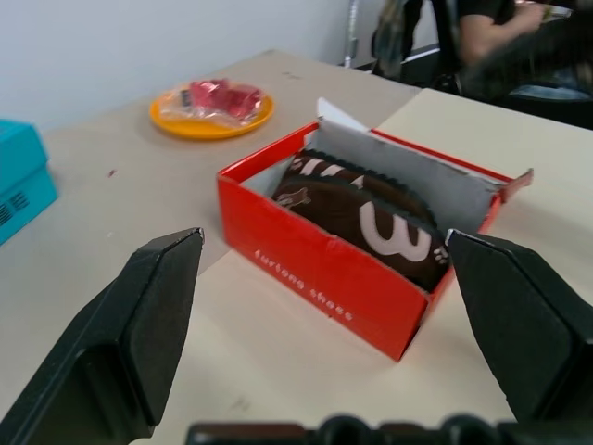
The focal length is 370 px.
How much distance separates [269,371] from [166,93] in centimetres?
49.6

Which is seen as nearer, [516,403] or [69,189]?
[516,403]

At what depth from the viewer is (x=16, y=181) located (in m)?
0.366

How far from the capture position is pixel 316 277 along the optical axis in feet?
0.974

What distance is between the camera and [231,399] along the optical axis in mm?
253

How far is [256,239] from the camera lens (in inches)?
13.02

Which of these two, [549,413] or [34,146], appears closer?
[549,413]

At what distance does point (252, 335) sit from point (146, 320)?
0.239m

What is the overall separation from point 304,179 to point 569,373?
26.5 cm

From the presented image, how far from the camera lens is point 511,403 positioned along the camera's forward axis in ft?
0.243

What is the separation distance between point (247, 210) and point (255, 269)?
6.3 centimetres

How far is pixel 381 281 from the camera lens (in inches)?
9.89

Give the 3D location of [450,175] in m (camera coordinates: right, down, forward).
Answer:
(0.135, -0.043, 0.319)

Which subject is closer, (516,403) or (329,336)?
(516,403)

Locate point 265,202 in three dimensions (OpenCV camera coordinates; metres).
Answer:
(-0.025, -0.017, 0.294)

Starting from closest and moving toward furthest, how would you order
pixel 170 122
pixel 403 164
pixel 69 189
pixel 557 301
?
pixel 557 301, pixel 403 164, pixel 69 189, pixel 170 122

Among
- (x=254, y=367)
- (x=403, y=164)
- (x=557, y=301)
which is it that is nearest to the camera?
(x=557, y=301)

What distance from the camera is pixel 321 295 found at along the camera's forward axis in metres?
0.303

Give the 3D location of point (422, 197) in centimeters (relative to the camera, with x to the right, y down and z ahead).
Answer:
(11.7, -2.5, 33.9)

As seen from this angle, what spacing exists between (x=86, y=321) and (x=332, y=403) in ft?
0.744

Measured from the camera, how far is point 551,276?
0.071 m

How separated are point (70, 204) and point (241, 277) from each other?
233mm

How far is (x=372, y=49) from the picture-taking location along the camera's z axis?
1.062 meters
